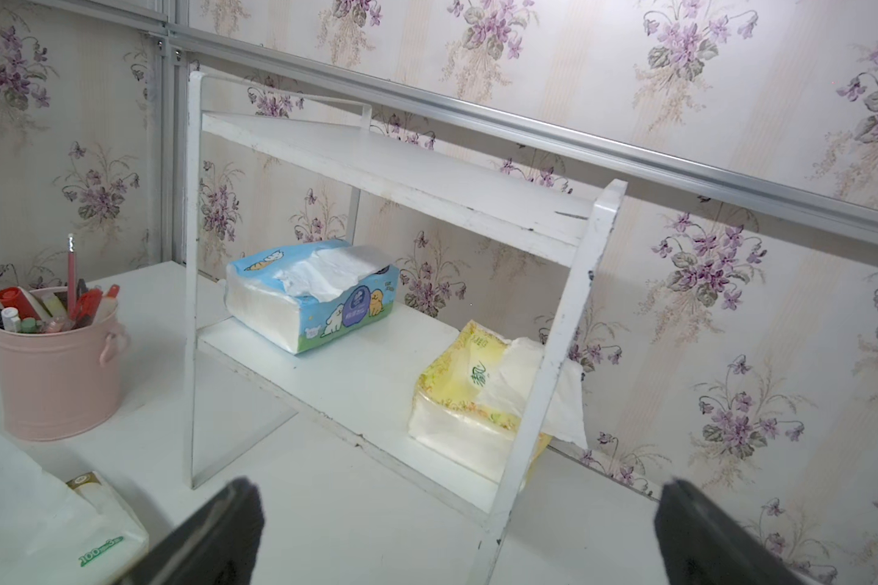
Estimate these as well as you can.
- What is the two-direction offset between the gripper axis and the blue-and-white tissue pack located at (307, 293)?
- left: 12.4 centimetres; down: 8.5 centimetres
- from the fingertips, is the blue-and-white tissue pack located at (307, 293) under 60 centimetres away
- yes
